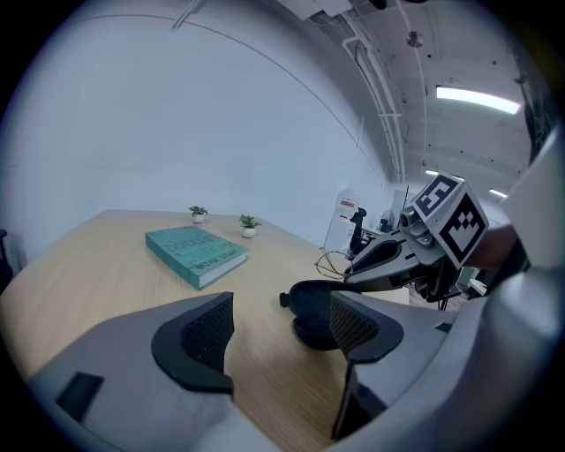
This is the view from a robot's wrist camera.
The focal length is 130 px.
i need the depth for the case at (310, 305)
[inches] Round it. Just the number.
9

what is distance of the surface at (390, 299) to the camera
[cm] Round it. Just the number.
29

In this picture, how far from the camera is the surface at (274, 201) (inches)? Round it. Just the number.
48

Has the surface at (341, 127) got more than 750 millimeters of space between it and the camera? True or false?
True

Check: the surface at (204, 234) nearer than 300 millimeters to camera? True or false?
False

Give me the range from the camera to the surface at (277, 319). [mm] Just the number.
200

